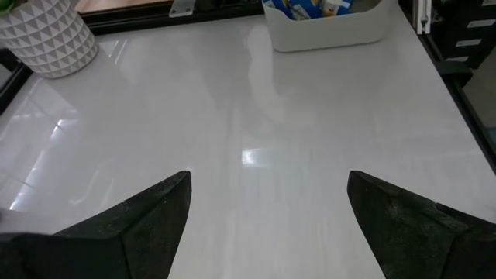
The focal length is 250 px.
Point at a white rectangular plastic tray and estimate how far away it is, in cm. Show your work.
Position in the image: (325, 30)
Opposite edges: (268, 26), (386, 26)
Apparent span = 386 - 268 = 118 px
Physical span ≈ 17.8 cm
Depth = focal length · physical span / apparent span = 250 · 17.8 / 118 = 37.7 cm
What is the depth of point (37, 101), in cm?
45.0
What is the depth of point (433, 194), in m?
0.257
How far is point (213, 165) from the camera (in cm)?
32.0
